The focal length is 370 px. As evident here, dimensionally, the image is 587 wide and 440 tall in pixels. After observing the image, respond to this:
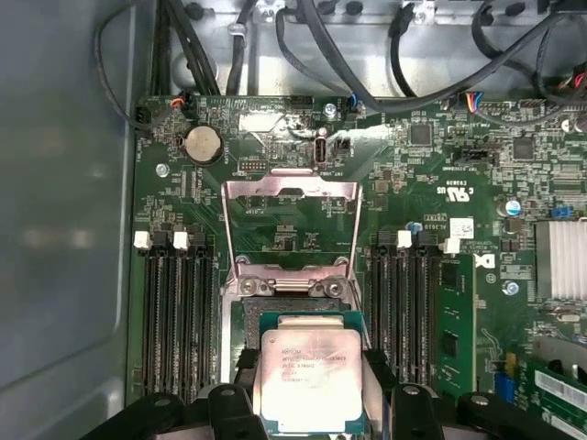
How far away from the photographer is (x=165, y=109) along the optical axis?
0.208 meters

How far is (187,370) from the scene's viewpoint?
0.646 feet

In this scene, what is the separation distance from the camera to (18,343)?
4.92 inches

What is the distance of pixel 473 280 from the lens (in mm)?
166

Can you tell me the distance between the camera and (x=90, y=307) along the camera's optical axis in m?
0.169

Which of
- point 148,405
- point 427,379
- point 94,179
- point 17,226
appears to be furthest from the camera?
point 427,379

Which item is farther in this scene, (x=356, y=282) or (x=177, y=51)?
(x=177, y=51)

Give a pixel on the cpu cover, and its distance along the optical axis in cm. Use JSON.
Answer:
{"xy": [267, 187], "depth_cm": 15.8}

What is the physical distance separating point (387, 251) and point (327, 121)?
0.080 meters

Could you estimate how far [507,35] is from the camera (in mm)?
223

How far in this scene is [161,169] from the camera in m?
0.205

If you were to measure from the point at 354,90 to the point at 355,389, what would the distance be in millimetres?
139

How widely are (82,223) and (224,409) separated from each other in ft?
0.360

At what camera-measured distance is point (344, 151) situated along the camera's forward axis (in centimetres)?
20.3

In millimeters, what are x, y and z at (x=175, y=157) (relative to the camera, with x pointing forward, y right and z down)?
(207, -66, -38)

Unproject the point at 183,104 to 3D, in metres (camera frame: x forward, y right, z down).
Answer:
(0.191, -0.057, -0.063)

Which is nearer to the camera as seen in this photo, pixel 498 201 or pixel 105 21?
pixel 105 21

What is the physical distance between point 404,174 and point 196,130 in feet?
0.390
